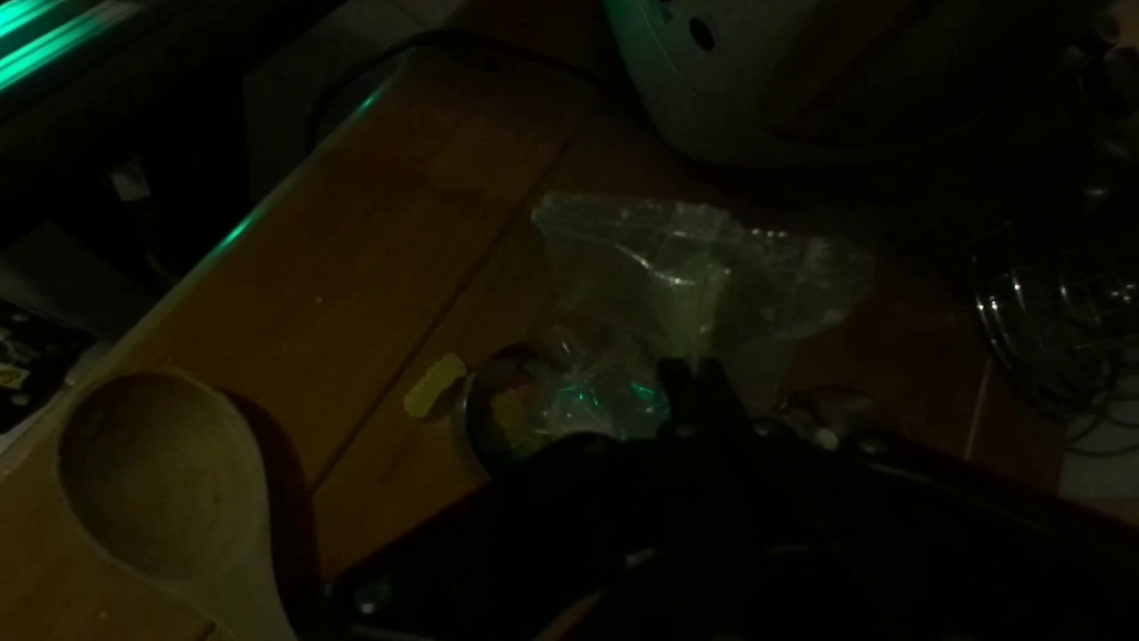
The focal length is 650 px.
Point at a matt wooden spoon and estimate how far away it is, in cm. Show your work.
Position in the image: (170, 484)
Endpoints: (142, 373), (185, 602)
Size in the image = √((185 − 142)² + (602 − 373)²) = 233 px
Real size ≈ 7.6 cm
Depth = focal length × real size / size in the image = 650 × 7.6 / 233 = 21.2 cm
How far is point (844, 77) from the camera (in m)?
0.31
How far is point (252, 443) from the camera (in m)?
0.23
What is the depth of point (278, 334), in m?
0.25
